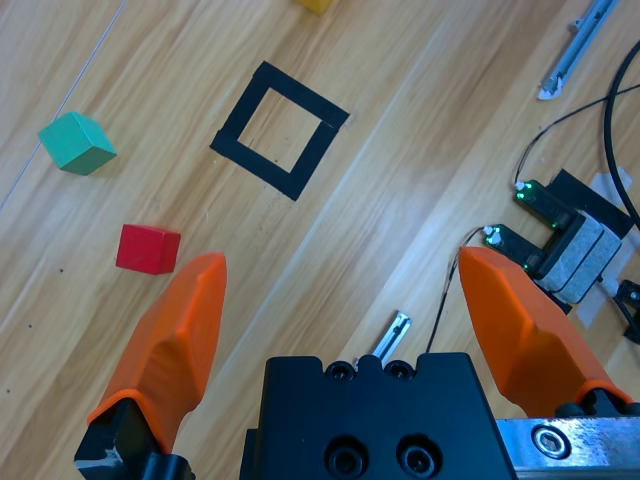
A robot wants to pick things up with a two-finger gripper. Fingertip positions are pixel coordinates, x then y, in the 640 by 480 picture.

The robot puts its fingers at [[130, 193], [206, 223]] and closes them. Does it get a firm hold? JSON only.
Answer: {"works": false, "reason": "misses"}

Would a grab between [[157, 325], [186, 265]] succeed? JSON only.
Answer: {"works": false, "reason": "slips"}

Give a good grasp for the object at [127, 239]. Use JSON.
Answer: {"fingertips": [[144, 290], [165, 206]]}

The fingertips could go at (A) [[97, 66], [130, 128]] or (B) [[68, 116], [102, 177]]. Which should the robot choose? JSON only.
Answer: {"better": "B", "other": "misses"}

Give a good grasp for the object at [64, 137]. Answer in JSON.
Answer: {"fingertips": [[83, 184], [107, 116]]}

